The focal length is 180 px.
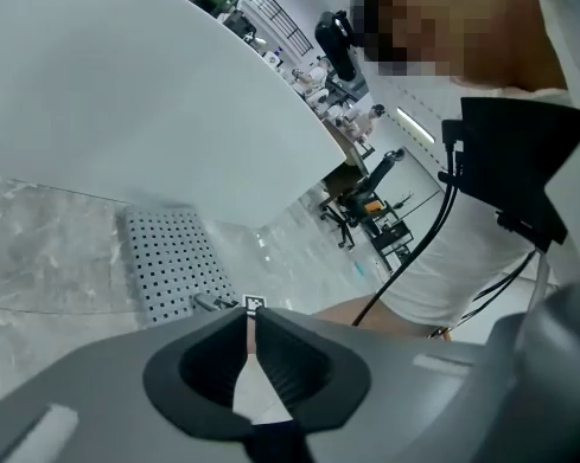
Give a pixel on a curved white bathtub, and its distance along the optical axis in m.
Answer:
[118, 98], 0.203 m

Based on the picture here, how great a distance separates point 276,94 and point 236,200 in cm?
41.8

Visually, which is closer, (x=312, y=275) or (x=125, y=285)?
(x=125, y=285)

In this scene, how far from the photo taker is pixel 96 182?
1.032 ft

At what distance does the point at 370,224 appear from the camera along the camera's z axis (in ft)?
6.597

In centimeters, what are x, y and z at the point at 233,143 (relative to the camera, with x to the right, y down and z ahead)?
(-15.4, -24.7, 44.9)

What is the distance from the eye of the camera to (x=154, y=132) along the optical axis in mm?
309

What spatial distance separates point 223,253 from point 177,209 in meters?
0.251

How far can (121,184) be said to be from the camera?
36.7 centimetres

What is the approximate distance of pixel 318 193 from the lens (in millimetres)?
2828

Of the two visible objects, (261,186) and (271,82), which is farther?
(261,186)

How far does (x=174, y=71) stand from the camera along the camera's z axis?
22.7cm

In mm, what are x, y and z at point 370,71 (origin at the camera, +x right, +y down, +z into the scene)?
(2142, -3817, 3365)

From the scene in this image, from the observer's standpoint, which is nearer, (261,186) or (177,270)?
(177,270)

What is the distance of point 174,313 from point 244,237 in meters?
0.506

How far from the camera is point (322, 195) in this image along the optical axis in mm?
2908

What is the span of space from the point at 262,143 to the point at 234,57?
0.254 metres

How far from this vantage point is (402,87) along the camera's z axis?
119.12 inches
